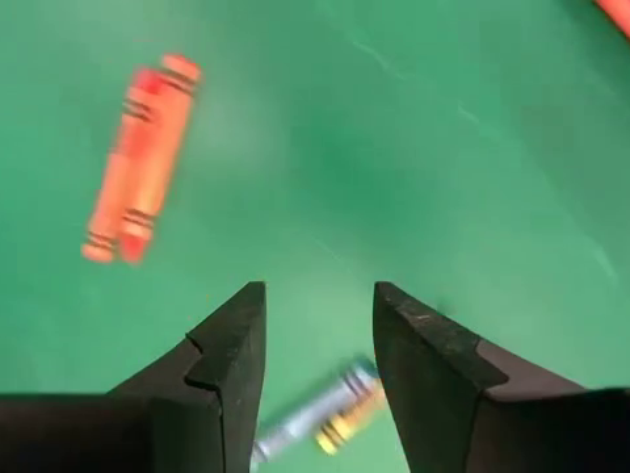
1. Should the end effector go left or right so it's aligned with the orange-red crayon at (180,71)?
Left, that's it.
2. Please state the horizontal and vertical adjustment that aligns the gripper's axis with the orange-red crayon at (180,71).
Go 56 mm to the left and 56 mm up.
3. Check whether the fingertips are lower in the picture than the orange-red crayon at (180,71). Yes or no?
Yes.
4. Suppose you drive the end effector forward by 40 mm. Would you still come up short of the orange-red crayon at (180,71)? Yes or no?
yes
